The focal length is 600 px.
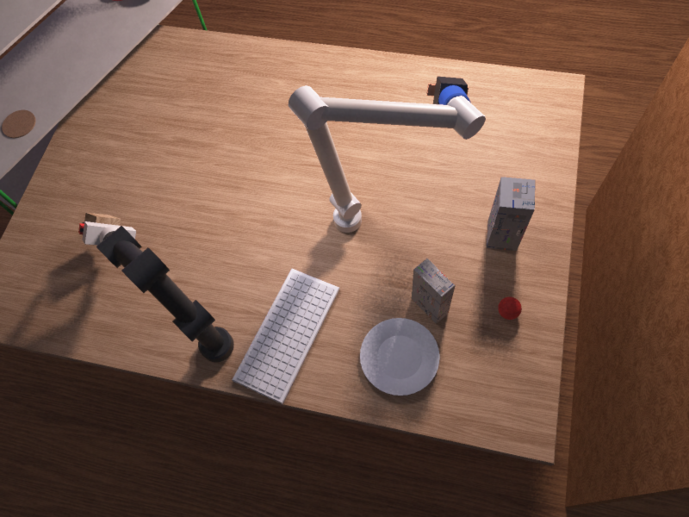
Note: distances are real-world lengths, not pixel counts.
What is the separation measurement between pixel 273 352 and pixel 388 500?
2.700 feet

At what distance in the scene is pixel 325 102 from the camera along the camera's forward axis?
105.8cm

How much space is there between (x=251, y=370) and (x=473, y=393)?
0.498 m

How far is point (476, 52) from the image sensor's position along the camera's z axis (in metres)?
2.634

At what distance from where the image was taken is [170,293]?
1.149 metres

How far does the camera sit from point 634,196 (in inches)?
67.07

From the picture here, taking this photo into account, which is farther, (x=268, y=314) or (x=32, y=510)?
(x=32, y=510)

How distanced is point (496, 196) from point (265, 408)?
1.136 metres

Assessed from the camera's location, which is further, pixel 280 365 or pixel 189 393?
pixel 189 393

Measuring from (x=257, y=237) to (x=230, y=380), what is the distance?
0.366 m

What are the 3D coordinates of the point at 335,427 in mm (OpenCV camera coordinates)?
(-30, 567, 2008)

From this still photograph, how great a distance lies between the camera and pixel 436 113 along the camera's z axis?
42.21 inches

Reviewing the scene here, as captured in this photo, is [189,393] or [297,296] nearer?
[297,296]

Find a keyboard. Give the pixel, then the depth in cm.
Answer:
(286,336), 138.9 cm

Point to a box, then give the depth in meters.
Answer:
(431, 290), 1.255 meters

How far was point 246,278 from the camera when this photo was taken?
1473mm

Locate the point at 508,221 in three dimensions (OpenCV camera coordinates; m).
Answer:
(0.363, -0.083, 1.324)

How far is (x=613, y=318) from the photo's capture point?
1697mm

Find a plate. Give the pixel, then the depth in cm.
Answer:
[400,356], 135.9 cm

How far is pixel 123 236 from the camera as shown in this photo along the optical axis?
3.868 feet

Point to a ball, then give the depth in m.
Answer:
(510,308), 1.339 m
